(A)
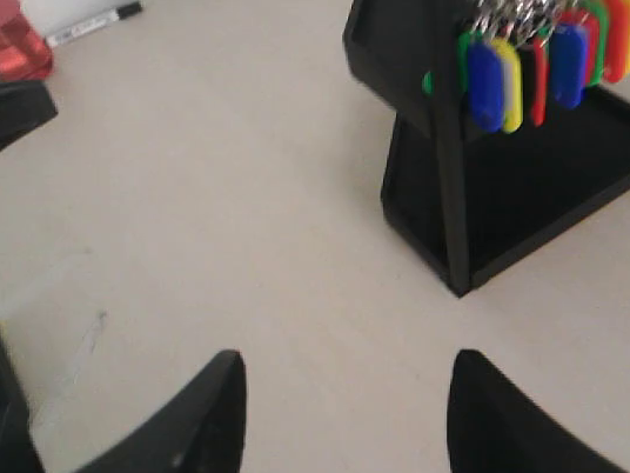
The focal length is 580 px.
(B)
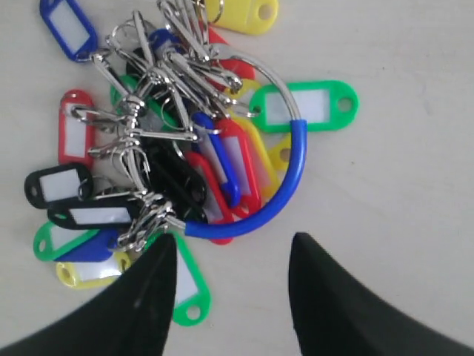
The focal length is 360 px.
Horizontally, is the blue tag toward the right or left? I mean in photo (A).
Right

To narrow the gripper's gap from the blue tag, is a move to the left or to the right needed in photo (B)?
Left

